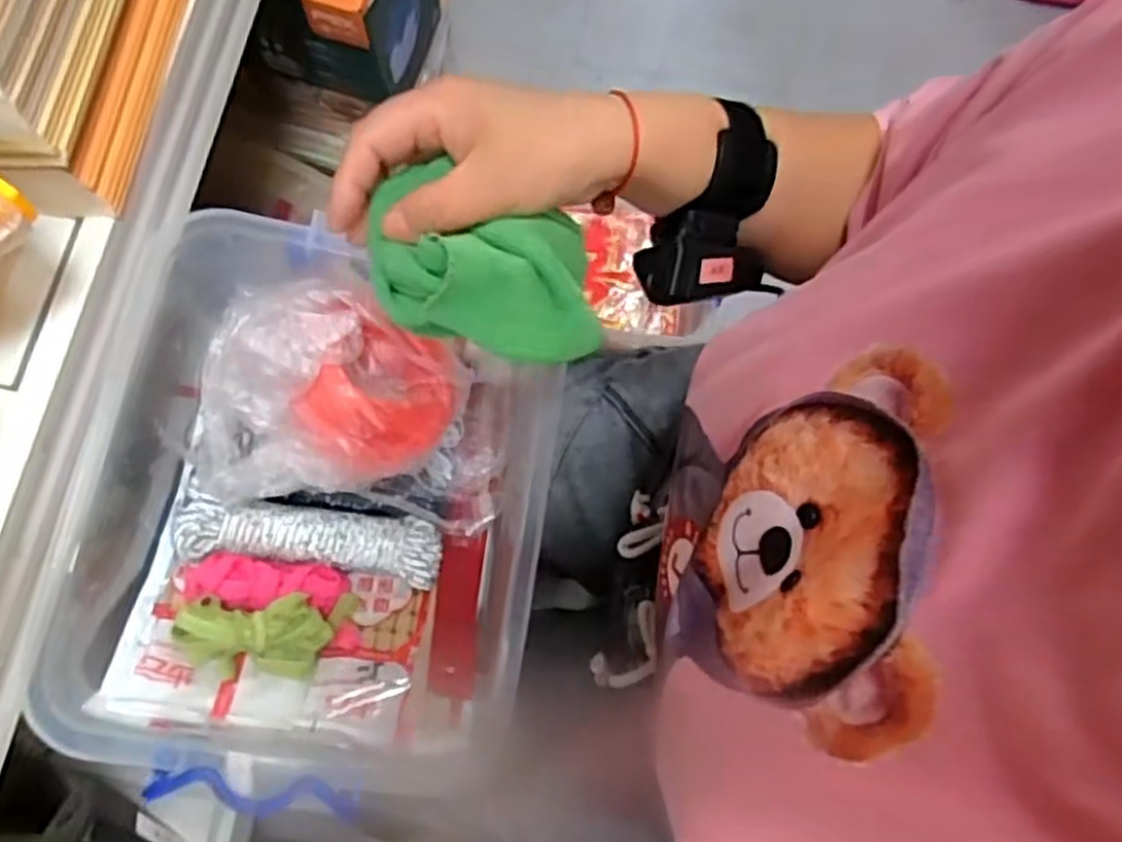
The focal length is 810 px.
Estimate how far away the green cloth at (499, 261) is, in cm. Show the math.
Opposite edges: (367, 256), (587, 256)
Physical span ~ 10.5 cm
Apparent span = 587 - 367 = 220 px
Depth = focal length * physical span / apparent span = 810 * 10.5 / 220 = 38.7 cm
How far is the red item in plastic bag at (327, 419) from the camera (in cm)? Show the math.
Opposite edges: (198, 403), (507, 405)
Physical span ~ 18.7 cm
Apparent span = sqrt((507 - 198)**2 + (405 - 403)**2) = 309 px
Depth = focal length * physical span / apparent span = 810 * 18.7 / 309 = 49.0 cm
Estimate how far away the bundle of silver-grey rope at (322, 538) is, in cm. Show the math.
Opposite edges: (172, 523), (441, 553)
Physical span ~ 17.3 cm
Apparent span = sqrt((441 - 172)**2 + (553 - 523)**2) = 271 px
Depth = focal length * physical span / apparent span = 810 * 17.3 / 271 = 51.7 cm
